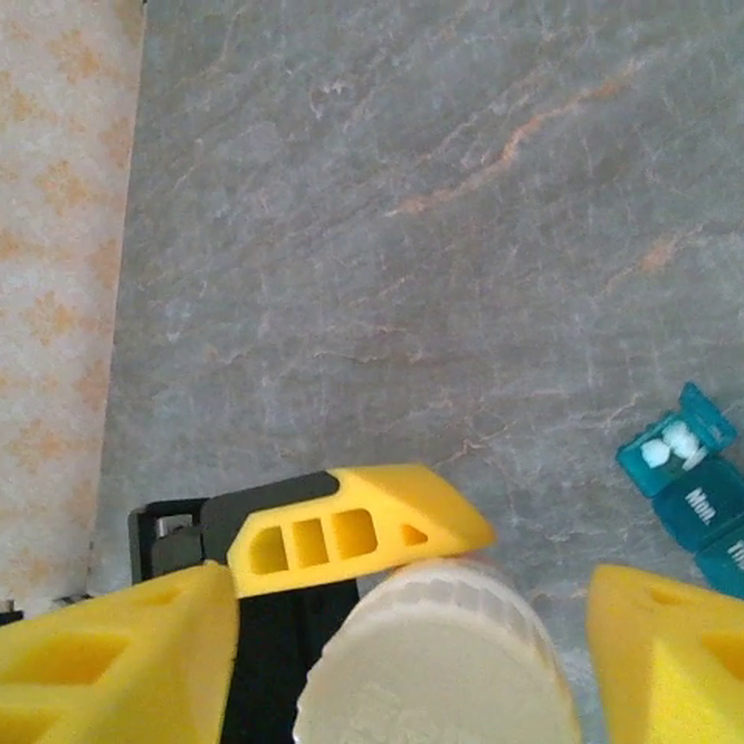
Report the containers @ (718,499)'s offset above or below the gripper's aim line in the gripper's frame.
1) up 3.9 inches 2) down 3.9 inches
2) down 3.9 inches
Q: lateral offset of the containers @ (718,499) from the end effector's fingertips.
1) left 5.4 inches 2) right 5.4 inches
2) right 5.4 inches
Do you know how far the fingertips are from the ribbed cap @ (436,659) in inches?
0.5 inches
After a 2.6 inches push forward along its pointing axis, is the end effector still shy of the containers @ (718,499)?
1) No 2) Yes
2) Yes
